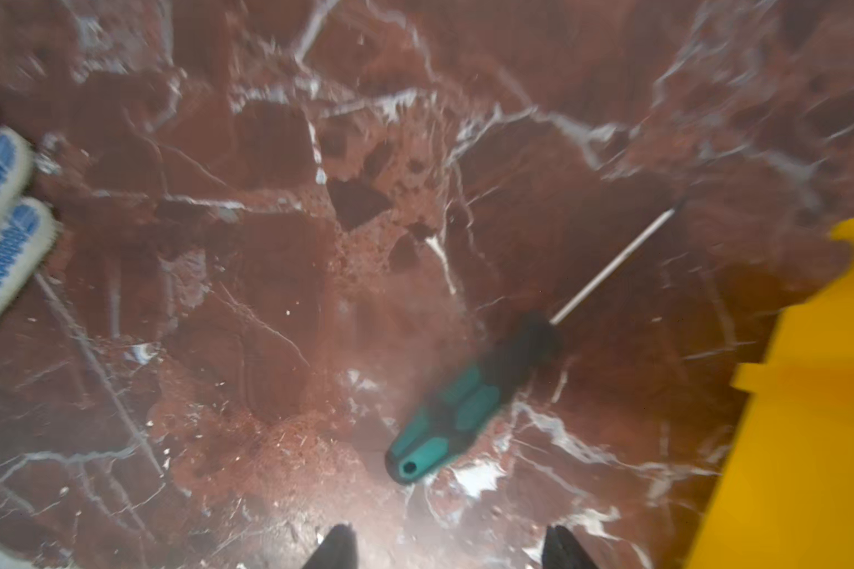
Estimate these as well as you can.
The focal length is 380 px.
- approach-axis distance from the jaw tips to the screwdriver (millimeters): 52
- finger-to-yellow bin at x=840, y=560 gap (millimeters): 102
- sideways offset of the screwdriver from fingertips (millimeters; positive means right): 3
